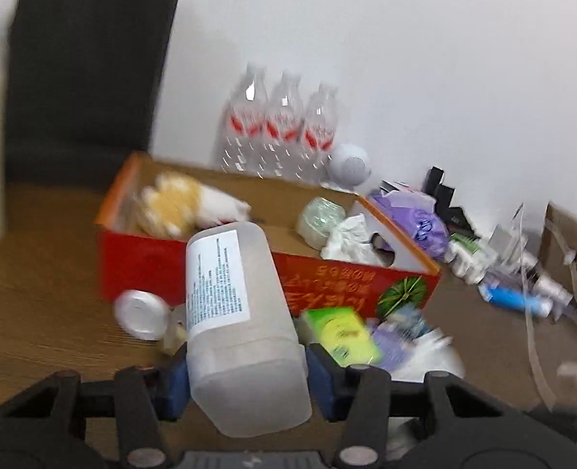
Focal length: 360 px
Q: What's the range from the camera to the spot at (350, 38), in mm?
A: around 586 mm
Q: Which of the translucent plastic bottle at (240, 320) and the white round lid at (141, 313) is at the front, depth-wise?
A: the translucent plastic bottle
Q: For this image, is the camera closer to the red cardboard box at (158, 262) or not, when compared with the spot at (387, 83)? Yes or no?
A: yes
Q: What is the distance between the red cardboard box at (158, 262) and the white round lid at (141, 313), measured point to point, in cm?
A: around 4.3 cm
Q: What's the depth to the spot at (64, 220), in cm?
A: around 37.5 cm
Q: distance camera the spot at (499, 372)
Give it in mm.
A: around 346 mm
